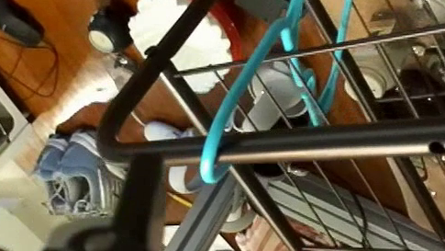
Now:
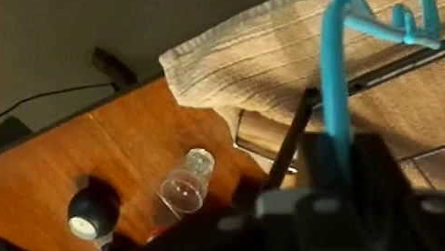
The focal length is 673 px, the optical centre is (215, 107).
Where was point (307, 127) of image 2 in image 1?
out of view
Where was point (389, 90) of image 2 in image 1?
out of view
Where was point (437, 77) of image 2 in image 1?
out of view
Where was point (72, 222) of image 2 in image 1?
out of view
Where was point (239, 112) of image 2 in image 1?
out of view
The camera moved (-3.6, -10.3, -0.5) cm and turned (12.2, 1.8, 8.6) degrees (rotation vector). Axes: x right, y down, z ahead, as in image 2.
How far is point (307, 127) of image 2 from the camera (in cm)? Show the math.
In image 1: out of view, so can't triangulate
Estimated depth ≈ 65.3 cm
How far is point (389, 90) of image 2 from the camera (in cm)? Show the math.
In image 1: out of view, so can't triangulate
Estimated depth ≈ 62.3 cm
